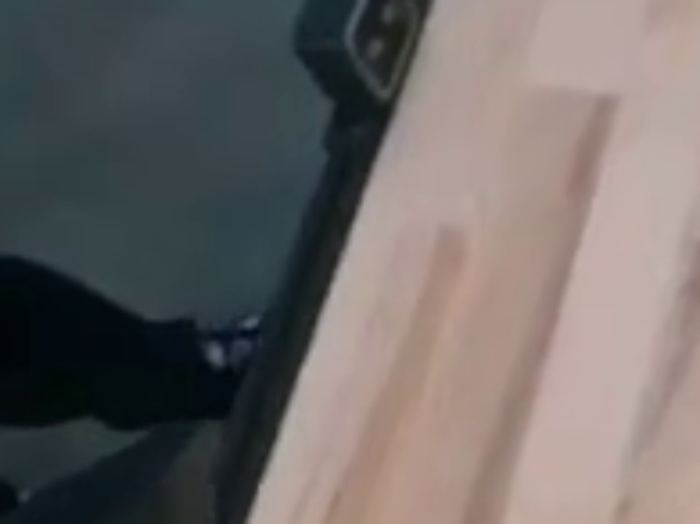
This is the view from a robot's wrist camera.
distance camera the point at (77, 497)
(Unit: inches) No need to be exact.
4 inches

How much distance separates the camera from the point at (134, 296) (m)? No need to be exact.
1.54 metres

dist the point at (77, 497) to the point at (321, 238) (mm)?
394 millimetres

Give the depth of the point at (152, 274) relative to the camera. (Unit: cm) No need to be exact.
154 centimetres

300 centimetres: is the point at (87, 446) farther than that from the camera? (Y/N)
N

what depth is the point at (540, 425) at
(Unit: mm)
421 millimetres

